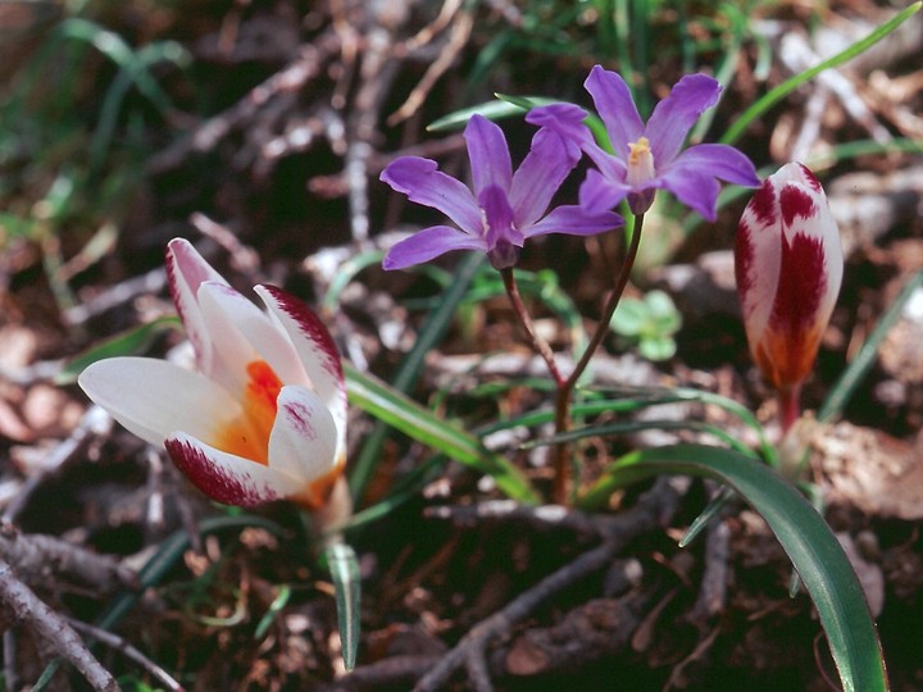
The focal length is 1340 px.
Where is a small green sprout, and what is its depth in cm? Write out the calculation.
Pixel: (649, 324)
Edges: (621, 300), (676, 346)
Size in pixels = sqrt((676 - 621)^2 + (346 - 300)^2) = 72 px
True size ≈ 1.2 cm
Depth = focal length * true size / size in pixels = 1340 * 1.2 / 72 = 22.3 cm
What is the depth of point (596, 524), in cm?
19.8
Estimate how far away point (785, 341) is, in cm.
18.2
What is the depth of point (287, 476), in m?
0.176
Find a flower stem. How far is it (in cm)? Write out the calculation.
Pixel: (582, 365)
Edges: (554, 499), (639, 214)
Size in pixels = sqrt((639 - 554)^2 + (499 - 214)^2) = 297 px
True size ≈ 4.0 cm
Depth = focal length * true size / size in pixels = 1340 * 4.0 / 297 = 18.0 cm
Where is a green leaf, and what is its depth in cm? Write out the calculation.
Pixel: (415, 365)
Edges: (351, 494), (474, 253)
Size in pixels = sqrt((474 - 351)^2 + (494 - 253)^2) = 271 px
True size ≈ 4.3 cm
Depth = focal length * true size / size in pixels = 1340 * 4.3 / 271 = 21.3 cm
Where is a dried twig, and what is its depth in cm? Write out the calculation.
Pixel: (555, 583)
Edges: (417, 691), (686, 481)
Size in pixels = sqrt((686 - 417)^2 + (691 - 481)^2) = 341 px
True size ≈ 5.0 cm
Depth = focal length * true size / size in pixels = 1340 * 5.0 / 341 = 19.6 cm
